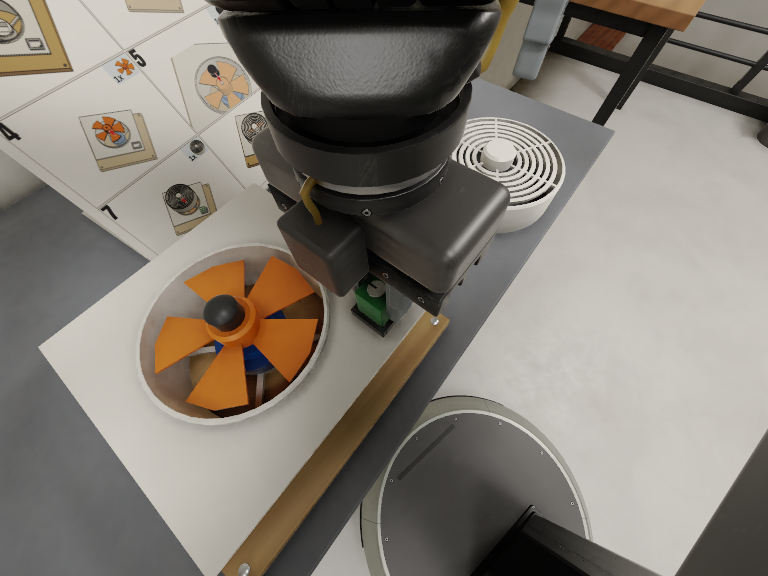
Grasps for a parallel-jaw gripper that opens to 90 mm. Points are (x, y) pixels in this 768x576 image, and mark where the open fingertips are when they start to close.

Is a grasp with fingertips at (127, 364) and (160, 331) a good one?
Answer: No

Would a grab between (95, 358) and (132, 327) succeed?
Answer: No

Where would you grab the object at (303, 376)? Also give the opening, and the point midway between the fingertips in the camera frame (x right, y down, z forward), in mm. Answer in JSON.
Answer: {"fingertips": [[147, 417], [177, 385]], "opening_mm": 28, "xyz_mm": [-167, 86, 231]}

